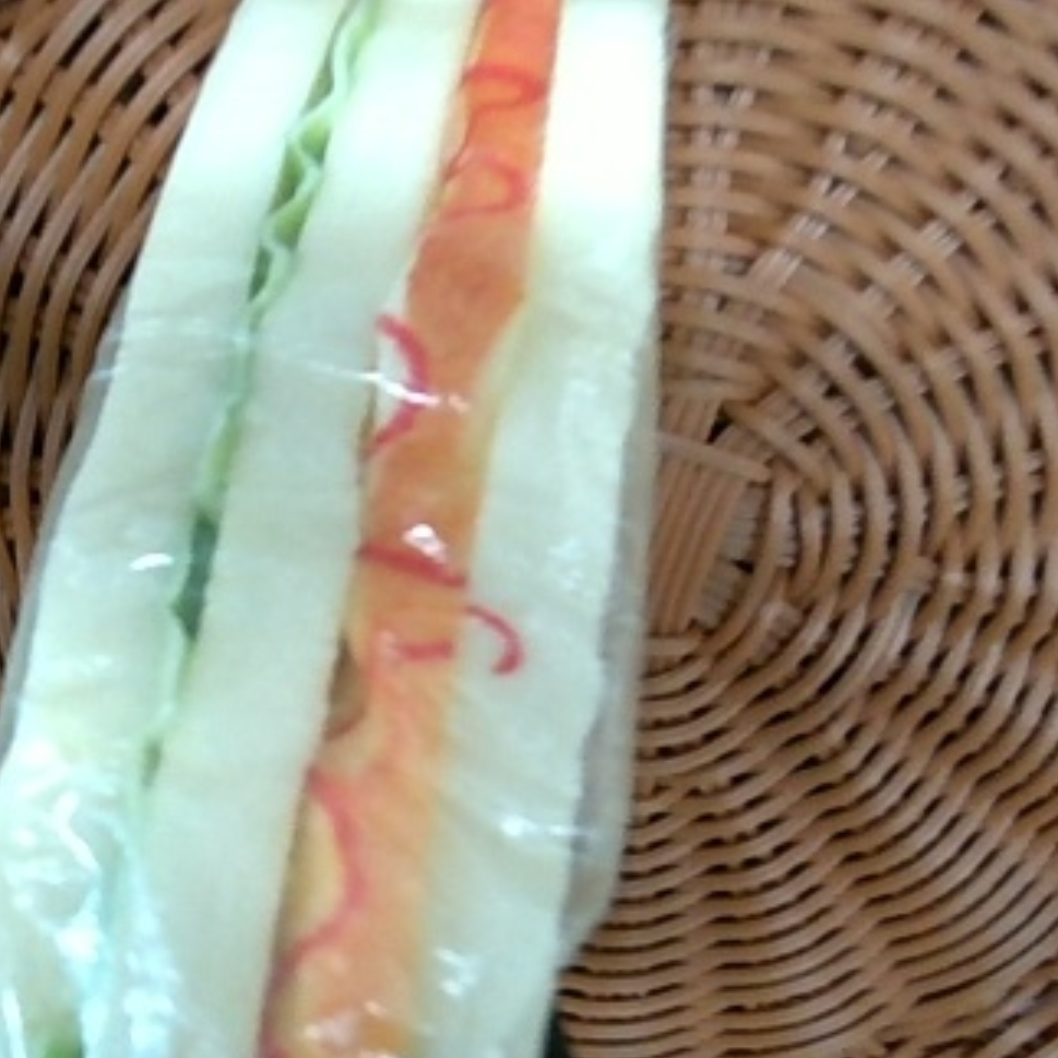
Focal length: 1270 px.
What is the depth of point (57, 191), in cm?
17.3
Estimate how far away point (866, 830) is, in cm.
19.8
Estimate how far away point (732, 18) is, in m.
0.161
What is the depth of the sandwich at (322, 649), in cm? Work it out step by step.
True size ≈ 5.7 cm
Edge pixels: (31, 582), (628, 720)
Apparent size = √((628 - 31)² + (720 - 582)²) = 613 px
Distance from the camera = focal length × true size / apparent size = 1270 × 5.7 / 613 = 11.8 cm
